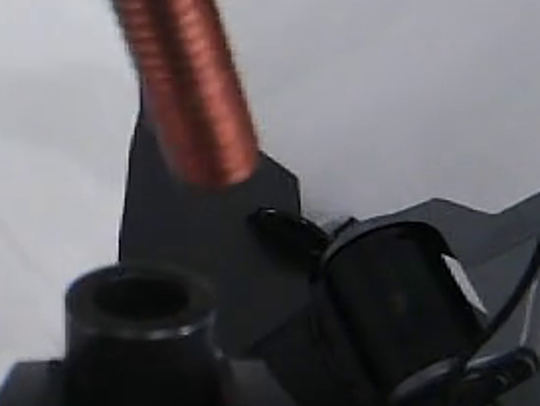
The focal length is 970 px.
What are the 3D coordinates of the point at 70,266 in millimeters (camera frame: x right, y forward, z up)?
(-111, 536, -36)

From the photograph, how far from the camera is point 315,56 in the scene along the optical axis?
0.753m

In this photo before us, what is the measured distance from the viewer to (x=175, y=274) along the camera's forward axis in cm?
11.4

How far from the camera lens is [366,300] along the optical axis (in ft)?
1.646

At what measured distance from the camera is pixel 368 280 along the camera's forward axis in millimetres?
506

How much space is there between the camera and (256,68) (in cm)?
76.1

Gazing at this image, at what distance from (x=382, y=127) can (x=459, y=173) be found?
0.239ft

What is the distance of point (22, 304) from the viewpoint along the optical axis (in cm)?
49.1

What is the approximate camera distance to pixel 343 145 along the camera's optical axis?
2.614 feet

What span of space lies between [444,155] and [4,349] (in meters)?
0.437

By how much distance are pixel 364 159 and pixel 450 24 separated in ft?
0.421

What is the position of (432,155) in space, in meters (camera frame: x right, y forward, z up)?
(0.126, 0.797, 0.038)

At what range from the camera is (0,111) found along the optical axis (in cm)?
57.7

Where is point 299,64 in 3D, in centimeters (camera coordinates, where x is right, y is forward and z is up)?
(2.2, 75.8, 10.6)

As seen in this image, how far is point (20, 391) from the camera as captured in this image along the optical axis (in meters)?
0.103
